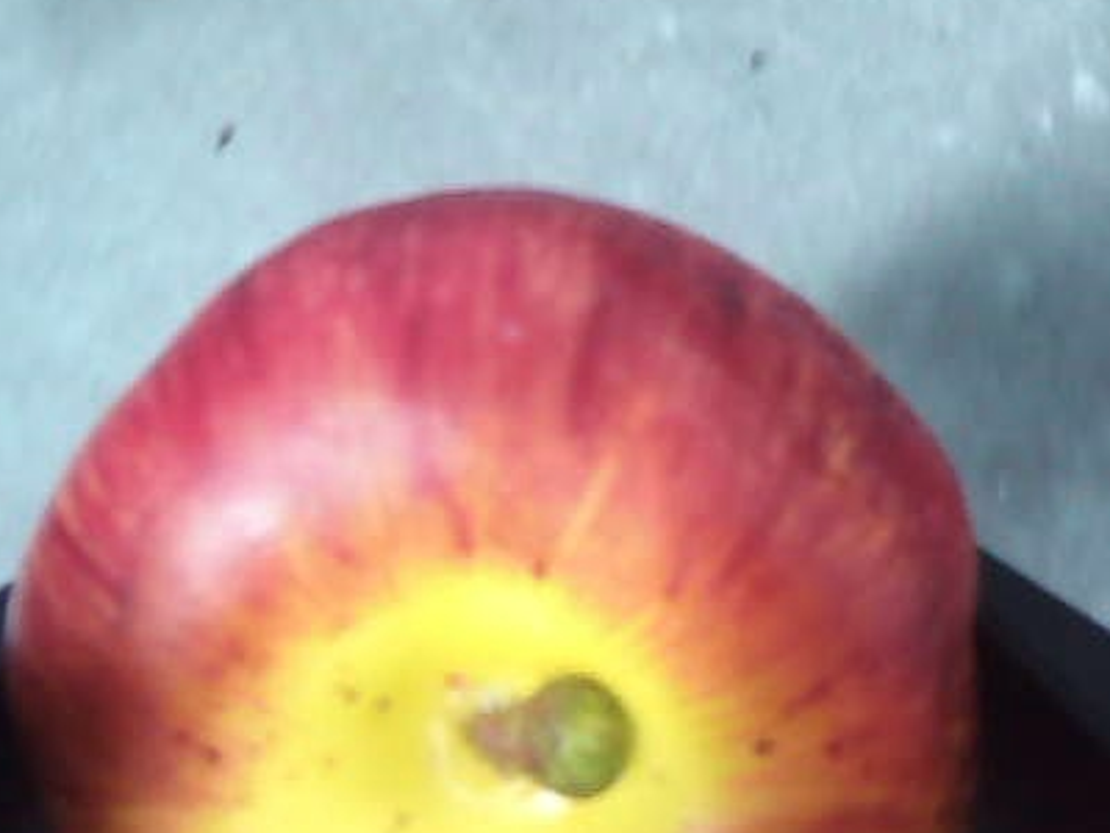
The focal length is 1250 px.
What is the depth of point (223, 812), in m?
0.08
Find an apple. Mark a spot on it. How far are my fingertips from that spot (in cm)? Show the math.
Where the fingertips would meet: at (520, 543), depth ≈ 12.3 cm
Apple: at (506, 553), depth ≈ 7.3 cm
Forward = object depth − fingertip depth = 7.3 − 12.3 = -5.0 cm
Right of the fingertips ≈ -0.1 cm
Down from the fingertips ≈ -1.2 cm
Distance = √(forward² + right² + down²) = √((-5.0)² + (-0.1)² + (-1.2)²) = 5.1 cm
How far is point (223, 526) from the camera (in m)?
0.07
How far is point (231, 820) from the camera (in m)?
0.08
